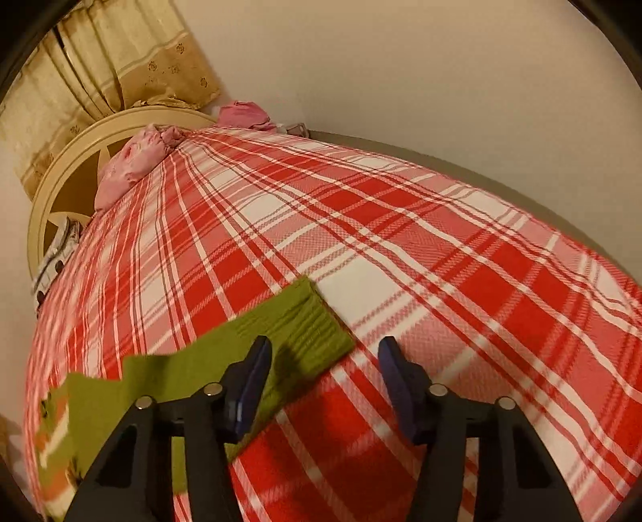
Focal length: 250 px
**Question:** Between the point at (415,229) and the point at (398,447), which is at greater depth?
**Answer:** the point at (415,229)

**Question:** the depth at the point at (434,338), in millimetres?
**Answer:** 129 mm

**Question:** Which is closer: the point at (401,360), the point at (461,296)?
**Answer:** the point at (401,360)

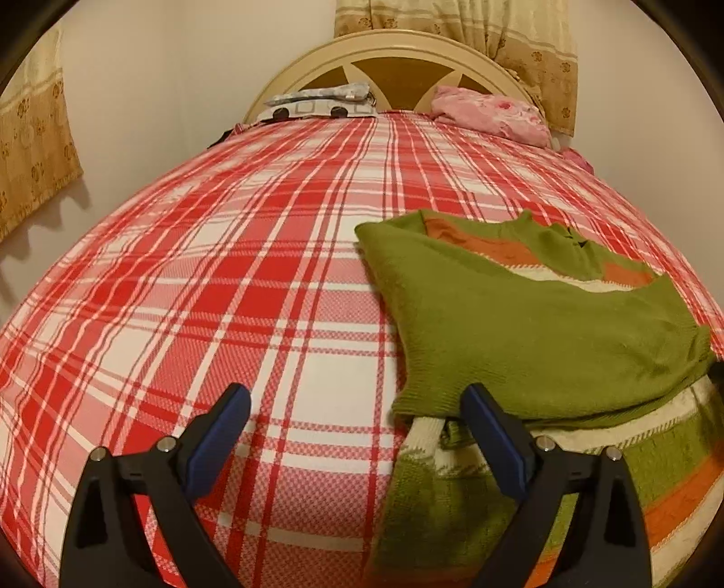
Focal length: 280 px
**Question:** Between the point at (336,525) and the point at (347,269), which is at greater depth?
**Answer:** the point at (347,269)

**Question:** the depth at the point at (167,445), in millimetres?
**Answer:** 64 mm

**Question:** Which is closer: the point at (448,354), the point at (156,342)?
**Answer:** the point at (448,354)

